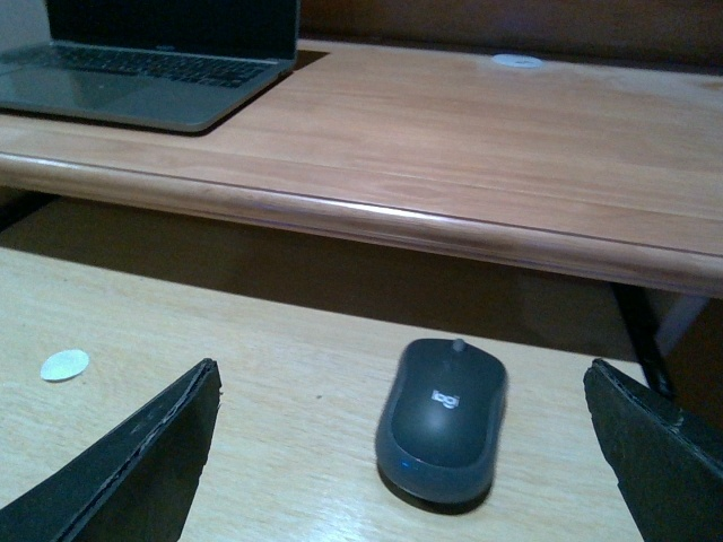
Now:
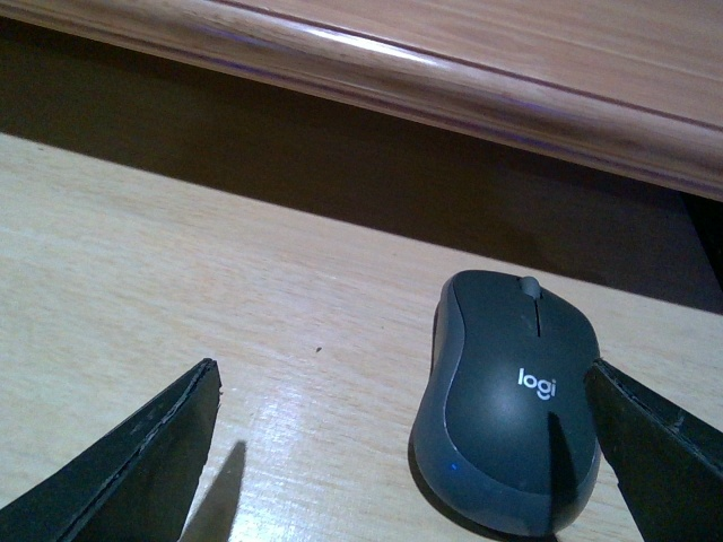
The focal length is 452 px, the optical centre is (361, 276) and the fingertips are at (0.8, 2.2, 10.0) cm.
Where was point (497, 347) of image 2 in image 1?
[424, 380]
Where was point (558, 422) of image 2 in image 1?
[459, 422]
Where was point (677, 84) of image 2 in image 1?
[539, 205]
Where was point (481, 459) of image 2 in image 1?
[410, 447]
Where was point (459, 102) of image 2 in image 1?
[396, 231]
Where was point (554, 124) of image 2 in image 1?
[457, 239]
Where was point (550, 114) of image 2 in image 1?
[453, 233]
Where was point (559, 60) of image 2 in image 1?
[459, 199]
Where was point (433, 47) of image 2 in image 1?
[376, 201]
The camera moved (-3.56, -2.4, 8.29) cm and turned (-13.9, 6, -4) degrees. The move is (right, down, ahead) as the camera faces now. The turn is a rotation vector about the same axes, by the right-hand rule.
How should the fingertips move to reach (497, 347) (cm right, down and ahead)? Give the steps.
Match in image 1: (424, 380)
Lens distortion: small
With the camera's turn undone = (424, 380) rotated by (13.9, -6, 4) degrees = (372, 271)
Shift in x = 372 − 497 = -125 px
Pixels from centre = 372 − 361 = 11 px
Depth = (focal length × move right − pixels from centre × move ahead) / shift = (452 × (-3.56) − 11 × 8.29) / (-125) = (-1609.12 − 91.19) / (-125) = -1700.31 / (-125) = 13.6 cm
Right of the camera = (x − centre x) × depth / focal length = (497 − 361) × 13.6 / 452 = 4.1 cm
Down from the camera = (y − centre y) × depth / focal length = (347 − 276) × 13.6 / 452 = 2.1 cm
From the fingertips = (right, down, depth) − fingertips = (4.1, 2.1, 13.6) − (0.8, 2.2, 10.0) = (3.3, -0.1, 3.6) cm
If I closed now, would that point be between the fingertips? no
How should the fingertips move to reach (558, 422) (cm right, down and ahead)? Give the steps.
Match in image 1: (459, 422)
Lens distortion: small
With the camera's turn undone = (459, 422) rotated by (13.9, -6, 4) degrees = (401, 311)
Shift in x = 401 − 558 = -157 px
Pixels from centre = 401 − 361 = 40 px
Depth = (focal length × move right − pixels from centre × move ahead) / shift = (452 × (-3.56) − 40 × 8.29) / (-157) = (-1609.12 − 331.6) / (-157) = -1940.72 / (-157) = 12.4 cm
Right of the camera = (x − centre x) × depth / focal length = (558 − 361) × 12.4 / 452 = 5.4 cm
Down from the camera = (y − centre y) × depth / focal length = (422 − 276) × 12.4 / 452 = 4.0 cm
From the fingertips = (right, down, depth) − fingertips = (5.4, 4.0, 12.4) − (0.8, 2.2, 10.0) = (4.6, 1.8, 2.4) cm
If I closed now, would that point be between the fingertips? no
